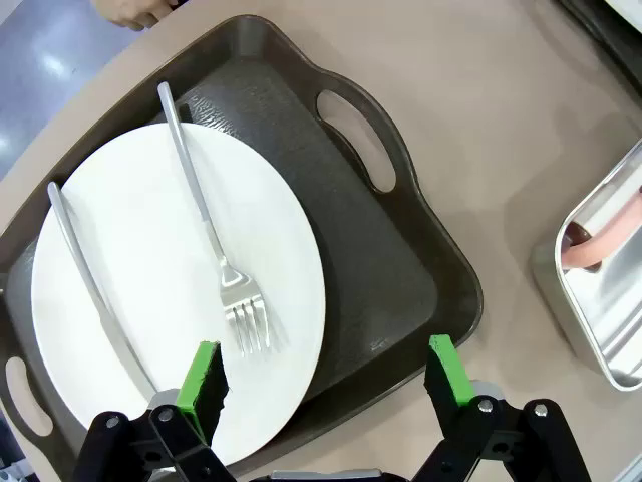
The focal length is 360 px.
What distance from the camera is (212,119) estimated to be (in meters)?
0.26

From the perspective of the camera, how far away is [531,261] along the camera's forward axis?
0.739ft

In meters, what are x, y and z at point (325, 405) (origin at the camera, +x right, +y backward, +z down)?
(0.003, -0.220, 0.102)

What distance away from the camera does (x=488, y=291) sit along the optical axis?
8.96 inches

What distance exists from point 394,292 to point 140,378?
0.626 ft

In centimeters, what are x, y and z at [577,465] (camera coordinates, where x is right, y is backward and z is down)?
(6.4, -6.3, 5.5)

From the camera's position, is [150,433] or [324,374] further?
[324,374]

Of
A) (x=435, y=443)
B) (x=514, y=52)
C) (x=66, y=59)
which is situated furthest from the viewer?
(x=66, y=59)

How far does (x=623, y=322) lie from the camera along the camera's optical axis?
0.21m

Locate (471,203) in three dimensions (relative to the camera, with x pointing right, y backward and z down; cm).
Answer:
(10.4, -23.5, -3.0)

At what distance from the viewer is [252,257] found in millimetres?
228

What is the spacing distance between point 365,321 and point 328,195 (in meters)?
0.09

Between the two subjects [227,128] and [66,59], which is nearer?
[227,128]

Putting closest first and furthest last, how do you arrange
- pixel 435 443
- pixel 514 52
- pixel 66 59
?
pixel 435 443 < pixel 514 52 < pixel 66 59

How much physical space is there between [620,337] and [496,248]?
13.1cm

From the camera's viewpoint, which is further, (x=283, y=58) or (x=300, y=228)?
(x=283, y=58)

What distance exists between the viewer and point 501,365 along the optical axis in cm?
22.1

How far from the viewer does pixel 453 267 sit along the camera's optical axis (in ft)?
0.69

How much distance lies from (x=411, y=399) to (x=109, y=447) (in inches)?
7.76

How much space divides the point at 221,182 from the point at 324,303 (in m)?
0.10

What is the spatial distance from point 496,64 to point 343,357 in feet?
0.82

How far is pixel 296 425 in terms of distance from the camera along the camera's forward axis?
0.720ft

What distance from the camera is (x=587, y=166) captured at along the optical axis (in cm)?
22.7
